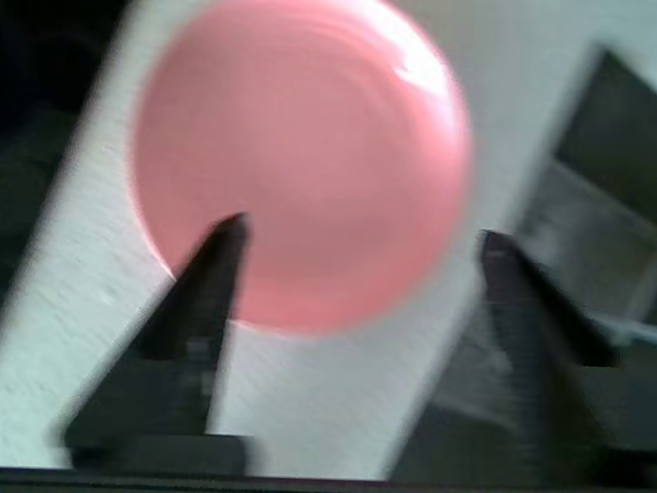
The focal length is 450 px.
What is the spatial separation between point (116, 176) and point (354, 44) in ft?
0.518

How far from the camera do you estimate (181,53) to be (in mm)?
239

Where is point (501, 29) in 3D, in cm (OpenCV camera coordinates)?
(12.1, -15.2, 31.4)

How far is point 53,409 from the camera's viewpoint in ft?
0.819

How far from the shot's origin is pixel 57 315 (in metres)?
0.242

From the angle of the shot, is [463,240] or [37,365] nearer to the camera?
[37,365]

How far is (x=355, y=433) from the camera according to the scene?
325 mm

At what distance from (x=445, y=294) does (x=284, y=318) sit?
0.415ft

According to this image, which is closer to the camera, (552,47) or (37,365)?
(37,365)

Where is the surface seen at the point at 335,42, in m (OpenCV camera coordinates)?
(0.004, -0.121, 0.265)

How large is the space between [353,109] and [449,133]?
0.215 feet

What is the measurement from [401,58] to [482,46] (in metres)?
0.075

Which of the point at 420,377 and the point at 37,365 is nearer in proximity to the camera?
the point at 37,365

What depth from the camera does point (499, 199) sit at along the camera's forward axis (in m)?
0.342

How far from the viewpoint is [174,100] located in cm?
24.2

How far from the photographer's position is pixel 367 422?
32.7 centimetres

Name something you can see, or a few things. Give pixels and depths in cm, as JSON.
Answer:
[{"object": "pink plate", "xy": [300, 158], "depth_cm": 27.0}]

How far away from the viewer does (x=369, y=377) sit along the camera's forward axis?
0.320 m
